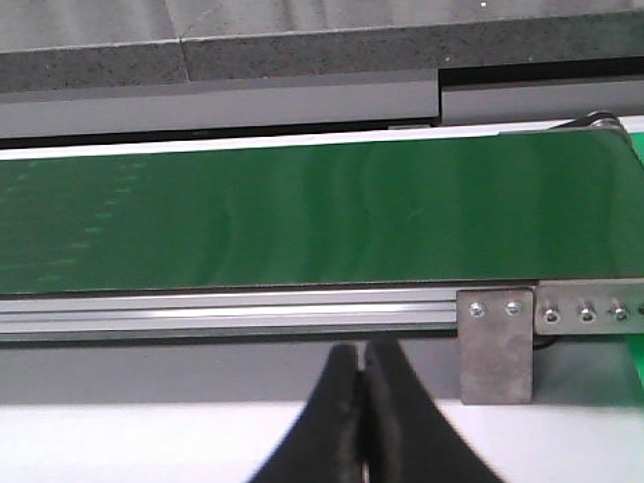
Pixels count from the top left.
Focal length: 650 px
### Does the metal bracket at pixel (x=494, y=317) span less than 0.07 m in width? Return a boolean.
true

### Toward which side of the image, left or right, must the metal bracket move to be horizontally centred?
left

